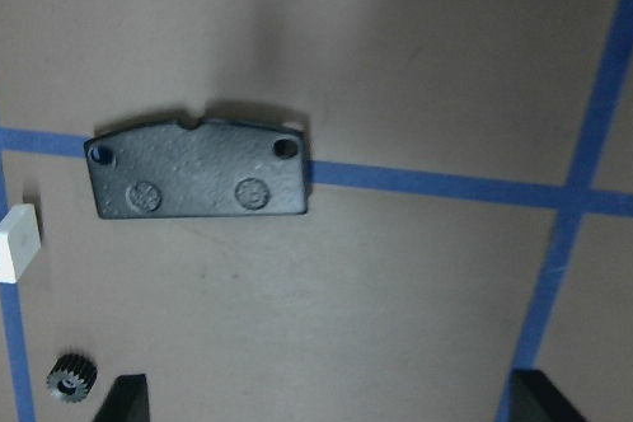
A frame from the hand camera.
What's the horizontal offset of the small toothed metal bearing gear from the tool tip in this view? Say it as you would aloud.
Eleven centimetres left.
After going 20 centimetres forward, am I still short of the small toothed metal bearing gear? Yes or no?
No.
